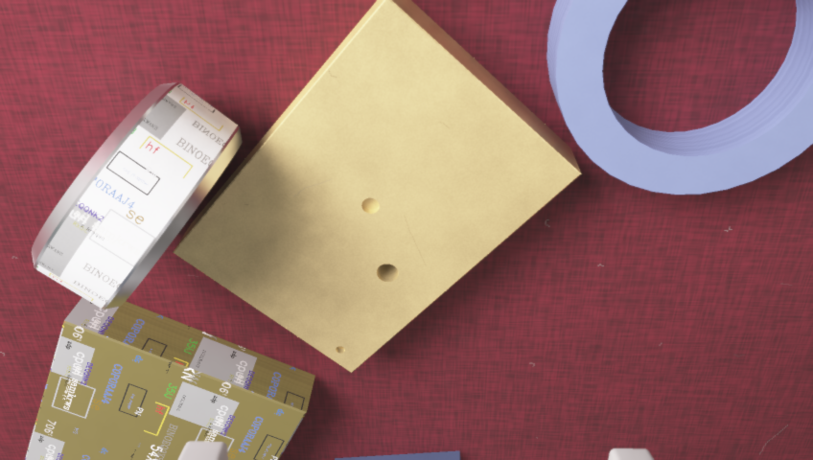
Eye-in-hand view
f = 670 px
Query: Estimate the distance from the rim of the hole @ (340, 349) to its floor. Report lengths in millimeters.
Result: 3
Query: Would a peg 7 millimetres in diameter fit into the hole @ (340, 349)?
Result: no
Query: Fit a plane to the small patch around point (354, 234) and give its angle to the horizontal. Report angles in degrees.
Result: 0
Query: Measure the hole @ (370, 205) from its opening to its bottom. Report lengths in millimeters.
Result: 3
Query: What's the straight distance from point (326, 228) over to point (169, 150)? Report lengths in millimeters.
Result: 77
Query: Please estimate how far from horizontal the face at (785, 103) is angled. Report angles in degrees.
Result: 90
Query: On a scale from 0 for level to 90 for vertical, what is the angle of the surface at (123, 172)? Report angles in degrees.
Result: 40
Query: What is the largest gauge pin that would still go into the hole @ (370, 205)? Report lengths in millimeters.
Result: 7
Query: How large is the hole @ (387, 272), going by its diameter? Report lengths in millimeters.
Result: 9
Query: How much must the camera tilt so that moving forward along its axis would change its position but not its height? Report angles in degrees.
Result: 59
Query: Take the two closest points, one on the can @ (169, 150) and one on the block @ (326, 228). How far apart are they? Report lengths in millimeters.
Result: 5
